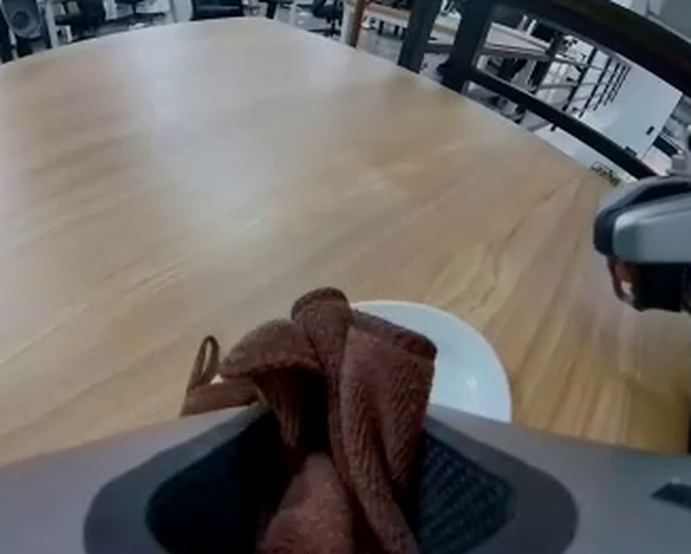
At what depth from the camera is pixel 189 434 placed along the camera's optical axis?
0.232 ft

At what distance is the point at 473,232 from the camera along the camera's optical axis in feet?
0.97

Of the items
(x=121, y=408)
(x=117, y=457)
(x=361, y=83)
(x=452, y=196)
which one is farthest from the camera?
(x=361, y=83)

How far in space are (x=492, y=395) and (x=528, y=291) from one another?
0.397 feet

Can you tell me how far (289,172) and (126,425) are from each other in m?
0.25

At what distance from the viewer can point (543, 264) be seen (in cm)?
28.7

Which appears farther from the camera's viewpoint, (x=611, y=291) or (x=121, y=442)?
(x=611, y=291)

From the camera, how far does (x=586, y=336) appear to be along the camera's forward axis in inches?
9.39

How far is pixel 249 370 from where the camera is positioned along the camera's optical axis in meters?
0.09

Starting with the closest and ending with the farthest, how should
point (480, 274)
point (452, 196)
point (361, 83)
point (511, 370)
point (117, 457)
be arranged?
point (117, 457)
point (511, 370)
point (480, 274)
point (452, 196)
point (361, 83)

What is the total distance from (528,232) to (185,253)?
1.083 feet

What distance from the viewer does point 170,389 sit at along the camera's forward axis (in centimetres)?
15.7

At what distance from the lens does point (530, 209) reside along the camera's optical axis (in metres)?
0.35

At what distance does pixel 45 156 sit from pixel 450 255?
43.3cm

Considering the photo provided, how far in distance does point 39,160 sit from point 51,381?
26.8cm

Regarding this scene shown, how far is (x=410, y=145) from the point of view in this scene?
0.39 metres

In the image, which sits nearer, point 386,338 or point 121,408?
point 386,338

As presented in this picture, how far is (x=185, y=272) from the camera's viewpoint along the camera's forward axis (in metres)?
0.21

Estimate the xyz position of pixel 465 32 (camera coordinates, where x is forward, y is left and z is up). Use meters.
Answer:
(0.574, -0.275, 0.534)

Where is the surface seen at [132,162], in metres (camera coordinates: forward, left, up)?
(0.270, 0.214, 0.112)

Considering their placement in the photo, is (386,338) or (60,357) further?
(60,357)

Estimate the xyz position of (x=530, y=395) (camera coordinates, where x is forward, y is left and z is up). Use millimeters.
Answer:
(198, -125, -82)

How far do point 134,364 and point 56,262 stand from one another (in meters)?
0.11
